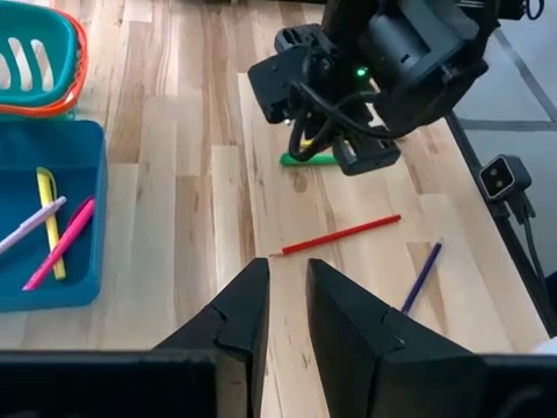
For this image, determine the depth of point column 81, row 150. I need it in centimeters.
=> about 41.1 centimeters
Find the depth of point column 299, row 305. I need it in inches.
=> about 15.7 inches
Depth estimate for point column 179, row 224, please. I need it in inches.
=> about 16.5 inches
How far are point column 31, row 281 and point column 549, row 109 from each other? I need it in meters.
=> about 2.688 meters
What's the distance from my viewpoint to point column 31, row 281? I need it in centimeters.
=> about 34.0 centimeters
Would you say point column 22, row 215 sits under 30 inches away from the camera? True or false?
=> true
